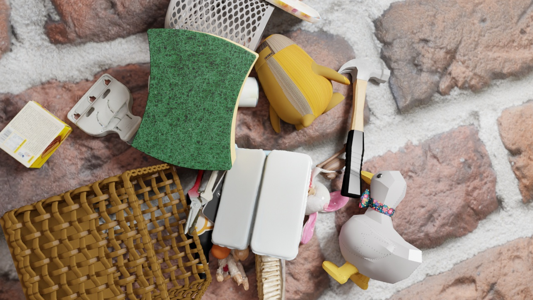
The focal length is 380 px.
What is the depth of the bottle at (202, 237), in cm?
80.5
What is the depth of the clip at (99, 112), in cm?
78.8
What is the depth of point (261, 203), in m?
0.722
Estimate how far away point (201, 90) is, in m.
0.692
